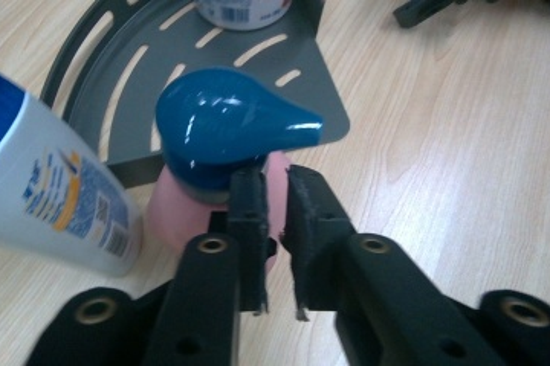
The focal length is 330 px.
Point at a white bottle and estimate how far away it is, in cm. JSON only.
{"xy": [20, 191], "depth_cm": 10.8}
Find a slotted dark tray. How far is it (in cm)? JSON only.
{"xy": [142, 26], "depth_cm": 29.8}
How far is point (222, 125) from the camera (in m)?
0.084
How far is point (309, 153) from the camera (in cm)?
25.2
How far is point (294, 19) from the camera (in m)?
0.299
